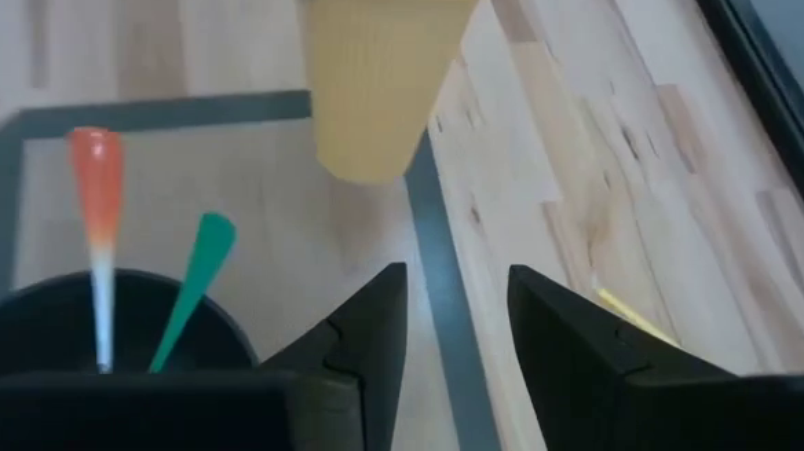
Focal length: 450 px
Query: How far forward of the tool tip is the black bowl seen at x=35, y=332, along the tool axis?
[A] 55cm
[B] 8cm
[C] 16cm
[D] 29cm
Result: B
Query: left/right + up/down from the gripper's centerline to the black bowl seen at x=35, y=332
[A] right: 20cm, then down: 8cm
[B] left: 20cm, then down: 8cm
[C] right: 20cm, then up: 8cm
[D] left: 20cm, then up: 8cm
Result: B
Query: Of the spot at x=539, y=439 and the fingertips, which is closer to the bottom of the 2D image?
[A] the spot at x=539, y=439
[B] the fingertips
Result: A
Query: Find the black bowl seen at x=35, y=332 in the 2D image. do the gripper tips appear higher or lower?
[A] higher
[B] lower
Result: A
